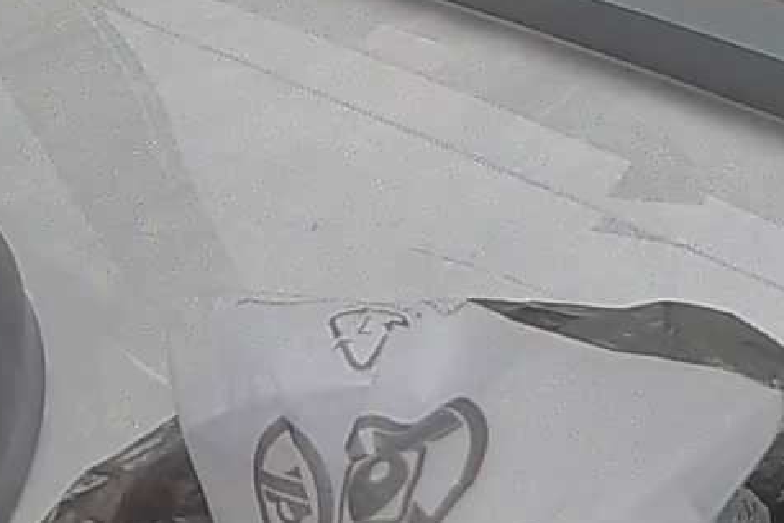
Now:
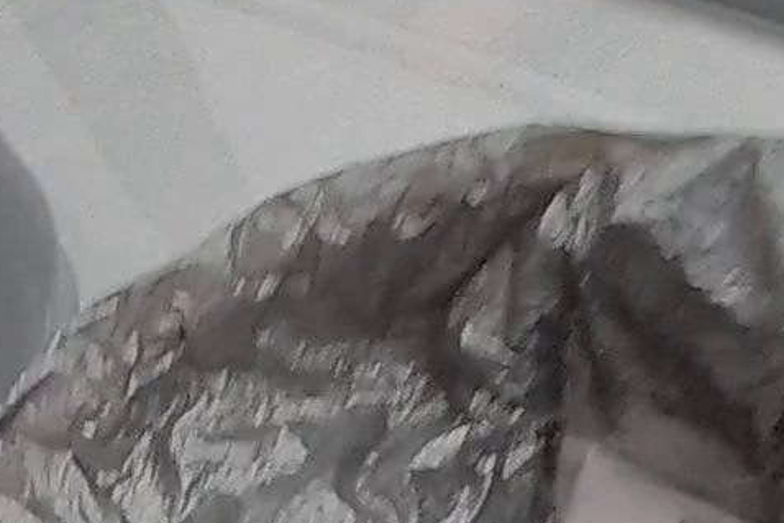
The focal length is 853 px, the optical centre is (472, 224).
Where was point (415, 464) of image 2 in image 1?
moved
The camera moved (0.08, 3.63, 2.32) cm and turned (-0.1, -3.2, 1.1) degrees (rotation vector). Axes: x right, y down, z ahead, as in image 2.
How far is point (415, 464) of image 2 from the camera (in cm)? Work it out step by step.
Match in image 1: it moved, so can't triangulate
Estimated depth ≈ 15.8 cm
